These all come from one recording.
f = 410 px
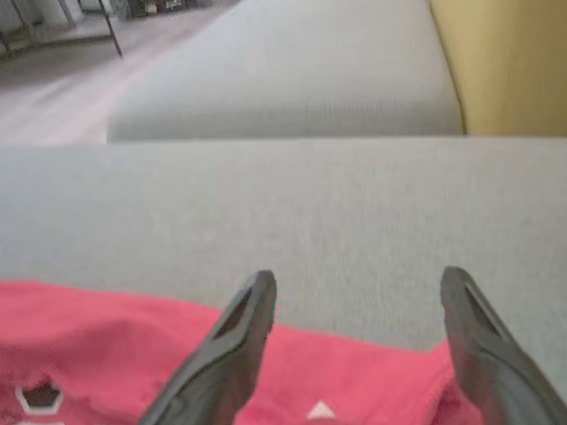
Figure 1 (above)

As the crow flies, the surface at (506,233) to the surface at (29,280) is 320 mm.
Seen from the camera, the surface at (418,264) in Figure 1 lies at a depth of 246 mm.
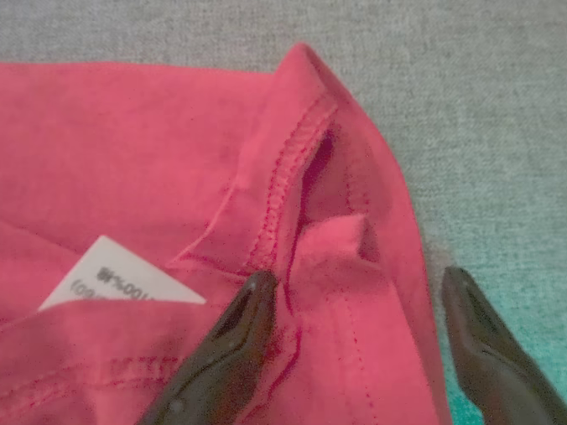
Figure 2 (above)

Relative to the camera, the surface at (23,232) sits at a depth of 112 mm.
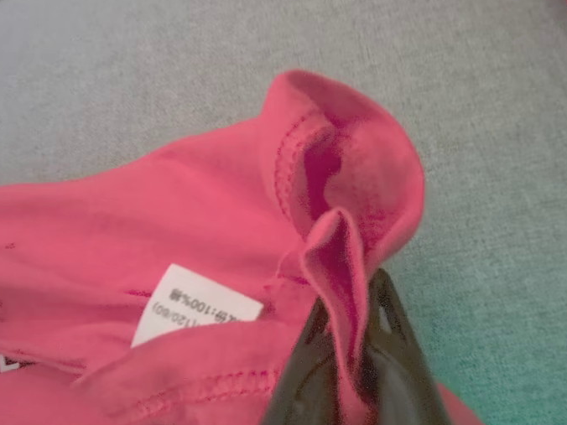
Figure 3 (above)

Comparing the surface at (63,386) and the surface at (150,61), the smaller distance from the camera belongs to the surface at (63,386).
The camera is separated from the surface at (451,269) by 130 mm.
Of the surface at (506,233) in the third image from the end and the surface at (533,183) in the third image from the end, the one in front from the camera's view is the surface at (506,233) in the third image from the end.
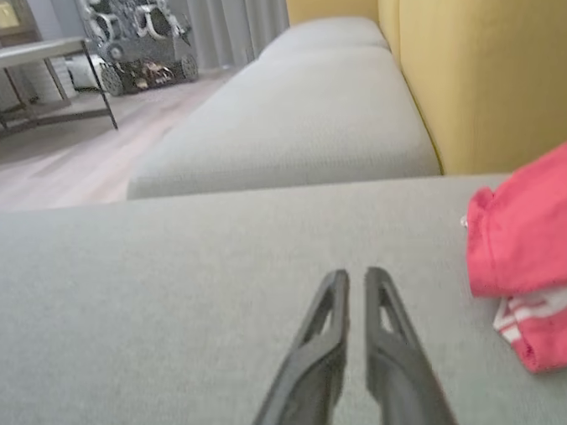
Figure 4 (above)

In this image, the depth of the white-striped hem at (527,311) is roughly 236 mm.
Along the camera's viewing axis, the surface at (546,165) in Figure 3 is 132 mm out.
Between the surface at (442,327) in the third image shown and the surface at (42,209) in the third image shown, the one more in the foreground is the surface at (442,327) in the third image shown.
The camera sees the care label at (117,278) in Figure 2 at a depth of 98 mm.
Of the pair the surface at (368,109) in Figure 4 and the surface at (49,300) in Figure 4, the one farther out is the surface at (368,109) in Figure 4.
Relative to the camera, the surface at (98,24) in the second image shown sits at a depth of 140 mm.
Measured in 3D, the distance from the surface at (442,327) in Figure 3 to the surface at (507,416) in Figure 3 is 32 mm.
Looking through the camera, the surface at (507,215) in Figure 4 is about 282 mm away.
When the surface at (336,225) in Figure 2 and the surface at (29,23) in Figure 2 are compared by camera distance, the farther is the surface at (29,23) in Figure 2.
